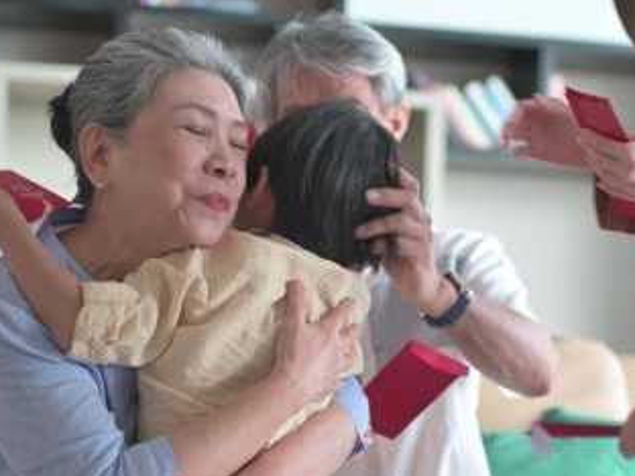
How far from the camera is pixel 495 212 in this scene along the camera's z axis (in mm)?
4588

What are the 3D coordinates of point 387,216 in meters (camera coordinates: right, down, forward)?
(0.08, -0.03, 1.81)

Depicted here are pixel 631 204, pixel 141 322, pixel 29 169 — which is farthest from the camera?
pixel 29 169

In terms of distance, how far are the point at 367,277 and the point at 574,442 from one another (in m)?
0.75

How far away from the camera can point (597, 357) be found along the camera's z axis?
2974mm

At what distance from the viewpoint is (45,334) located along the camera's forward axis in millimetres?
1544

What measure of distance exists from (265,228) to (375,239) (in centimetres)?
13

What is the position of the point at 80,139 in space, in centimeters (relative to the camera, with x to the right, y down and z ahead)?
(-27, -11, 175)

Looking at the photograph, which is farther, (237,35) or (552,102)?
(237,35)

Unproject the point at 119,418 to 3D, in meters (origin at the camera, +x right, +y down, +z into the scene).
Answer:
(-0.21, 0.19, 1.62)

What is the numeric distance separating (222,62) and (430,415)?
57cm

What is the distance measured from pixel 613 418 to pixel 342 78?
1057mm

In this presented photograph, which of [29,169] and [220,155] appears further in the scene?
[29,169]

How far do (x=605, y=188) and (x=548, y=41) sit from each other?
2.63 meters

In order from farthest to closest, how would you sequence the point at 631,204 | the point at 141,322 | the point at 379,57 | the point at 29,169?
the point at 29,169
the point at 379,57
the point at 631,204
the point at 141,322

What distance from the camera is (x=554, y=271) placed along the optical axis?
4628mm

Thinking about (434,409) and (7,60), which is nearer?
(434,409)

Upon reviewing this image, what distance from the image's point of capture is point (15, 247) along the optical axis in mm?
1551

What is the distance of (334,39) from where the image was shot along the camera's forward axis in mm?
2218

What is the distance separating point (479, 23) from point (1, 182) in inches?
117

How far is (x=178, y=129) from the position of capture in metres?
1.71

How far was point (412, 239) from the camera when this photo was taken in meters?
1.82

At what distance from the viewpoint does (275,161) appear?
5.93 ft
